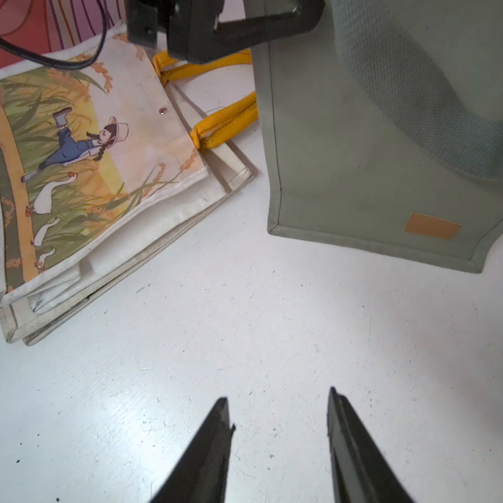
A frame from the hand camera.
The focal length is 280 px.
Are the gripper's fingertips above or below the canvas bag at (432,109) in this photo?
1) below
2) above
1
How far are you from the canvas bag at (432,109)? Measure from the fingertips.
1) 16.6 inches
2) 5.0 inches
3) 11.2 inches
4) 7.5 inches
4
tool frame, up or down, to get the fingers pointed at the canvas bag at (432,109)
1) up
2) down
1
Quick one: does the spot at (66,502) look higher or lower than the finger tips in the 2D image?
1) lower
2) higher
1
